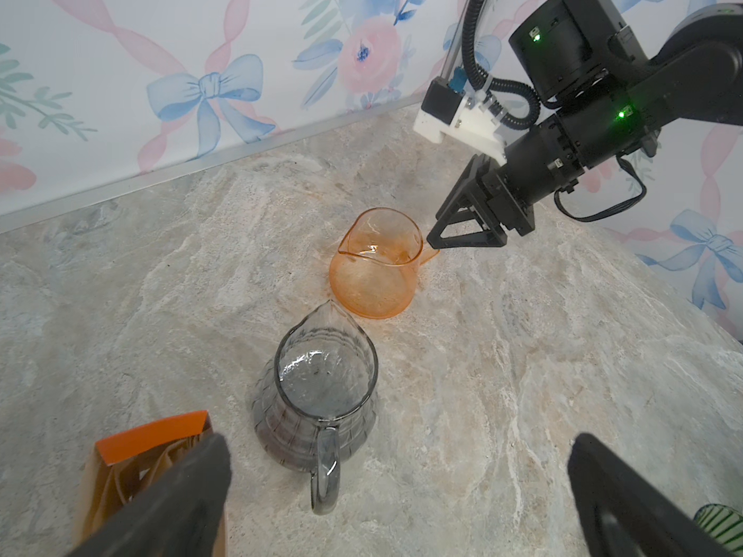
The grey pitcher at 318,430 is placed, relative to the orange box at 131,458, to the right in this shot.
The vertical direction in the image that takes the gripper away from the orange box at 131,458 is up.
